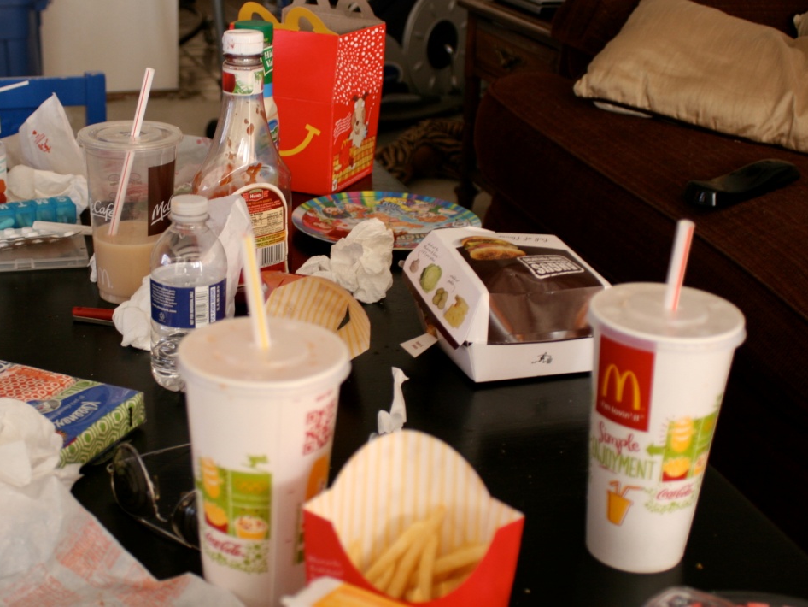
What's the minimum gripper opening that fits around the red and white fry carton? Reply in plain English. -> In reality, the red and white fry carton is 11 cm wide.
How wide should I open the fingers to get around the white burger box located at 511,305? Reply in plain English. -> The width across the white burger box located at 511,305 works out to 14 cm.
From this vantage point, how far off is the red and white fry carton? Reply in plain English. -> The camera sees the red and white fry carton at a depth of 74 cm.
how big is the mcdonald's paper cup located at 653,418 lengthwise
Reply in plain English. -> The true length of the mcdonald's paper cup located at 653,418, not its pixel size, is 15 cm.
